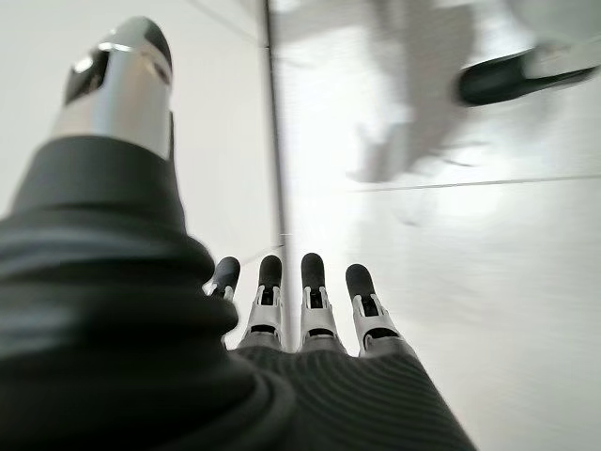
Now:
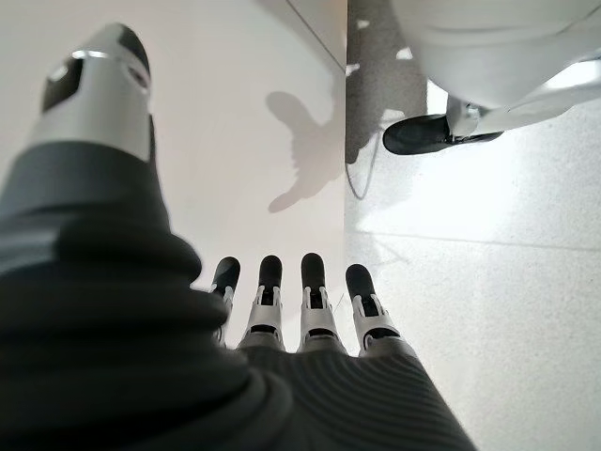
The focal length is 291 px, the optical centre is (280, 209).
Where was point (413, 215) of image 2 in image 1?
[347, 169]
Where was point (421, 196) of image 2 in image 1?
[351, 151]
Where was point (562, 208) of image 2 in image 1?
[471, 143]
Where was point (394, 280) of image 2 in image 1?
[338, 232]
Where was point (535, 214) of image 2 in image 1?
[448, 153]
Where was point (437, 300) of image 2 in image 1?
[373, 246]
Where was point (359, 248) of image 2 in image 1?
[306, 207]
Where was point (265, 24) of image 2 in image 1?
out of view
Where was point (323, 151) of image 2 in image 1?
[235, 103]
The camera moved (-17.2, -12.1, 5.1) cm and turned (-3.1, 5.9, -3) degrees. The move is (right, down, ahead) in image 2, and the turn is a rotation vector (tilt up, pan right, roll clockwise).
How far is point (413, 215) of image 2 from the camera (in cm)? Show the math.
Same point in image 1: (347, 169)
Lens distortion: small
Without the rotation = (347, 169) rotated by (3.1, -5.9, 3) degrees = (319, 156)
Disparity in x = 319 - 413 = -94 px
Pixels from centre = 319 - 280 = 39 px
Depth = (focal length · move right - pixels from centre · move ahead) / disparity = (291 · (-17.2) - 39 · 5.1) / (-94) = (-5005.2 - 198.9) / (-94) = -5204.1 / (-94) = 55.4 cm
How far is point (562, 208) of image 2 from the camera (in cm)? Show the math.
Same point in image 1: (471, 143)
Lens distortion: too large to triangulate
Depth by eye ≈ 47.8 cm
